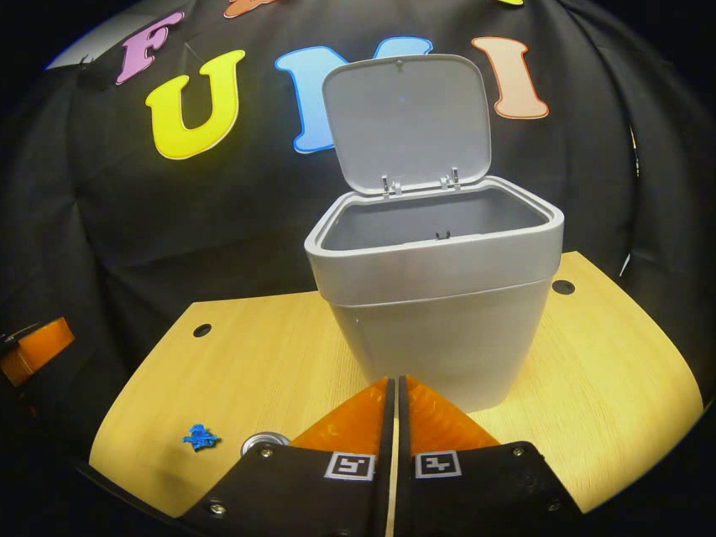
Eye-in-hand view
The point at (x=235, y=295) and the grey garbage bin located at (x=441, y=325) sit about six hundred forty-three millimetres from each other.
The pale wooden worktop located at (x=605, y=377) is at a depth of two hundred forty-three millimetres.
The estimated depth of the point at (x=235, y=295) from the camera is six hundred eighty-five millimetres.
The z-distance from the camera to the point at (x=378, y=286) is one hundred sixty-eight millimetres.
